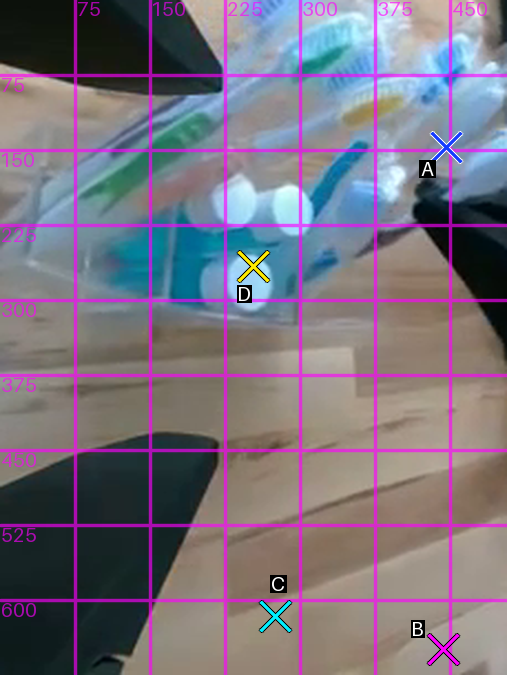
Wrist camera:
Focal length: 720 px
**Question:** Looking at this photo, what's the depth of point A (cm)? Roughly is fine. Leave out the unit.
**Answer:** 27

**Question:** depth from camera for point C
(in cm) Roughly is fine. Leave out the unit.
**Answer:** 42

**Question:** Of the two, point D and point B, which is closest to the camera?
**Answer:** point D

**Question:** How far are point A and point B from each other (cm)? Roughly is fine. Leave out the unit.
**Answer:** 37

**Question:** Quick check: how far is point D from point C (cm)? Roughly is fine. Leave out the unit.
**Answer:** 22

